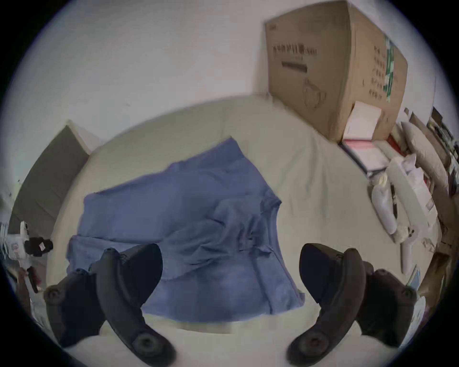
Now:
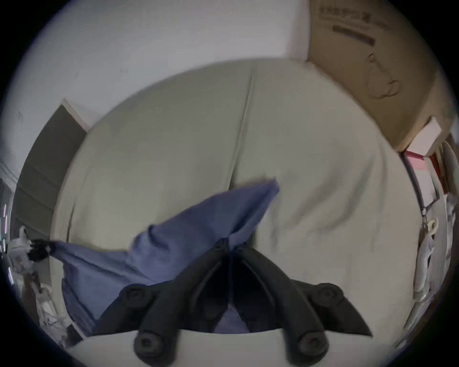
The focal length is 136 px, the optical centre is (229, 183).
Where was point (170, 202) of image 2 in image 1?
[185, 181]
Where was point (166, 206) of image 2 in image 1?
[182, 183]
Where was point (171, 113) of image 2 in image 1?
[176, 138]
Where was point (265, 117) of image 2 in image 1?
[234, 138]
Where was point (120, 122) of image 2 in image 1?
[132, 145]
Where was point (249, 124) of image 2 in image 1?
[225, 143]
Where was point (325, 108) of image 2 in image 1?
[273, 128]
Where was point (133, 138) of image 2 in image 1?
[149, 154]
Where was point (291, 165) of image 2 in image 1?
[247, 159]
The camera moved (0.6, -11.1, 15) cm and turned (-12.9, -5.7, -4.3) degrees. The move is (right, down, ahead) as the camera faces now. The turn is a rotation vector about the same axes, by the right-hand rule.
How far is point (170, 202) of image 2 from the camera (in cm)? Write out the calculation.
Same point in image 1: (185, 181)
Lens distortion: small
Corrected for the turn = (185, 181) rotated by (12.9, 5.7, 4.3) degrees = (200, 147)
Disparity in y = 147 - 202 = -55 px
Pixels from centre = 147 - 183 = -36 px
Depth = (focal length * move down - pixels from centre * move ahead) / disparity = (136 * (-11.1) - (-36) * 15) / (-55) = (-1509.6 - (-540)) / (-55) = -969.6 / (-55) = 17.6 cm
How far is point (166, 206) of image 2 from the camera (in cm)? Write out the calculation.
Same point in image 1: (182, 183)
Lens distortion: too large to triangulate
Depth ~ 17.2 cm
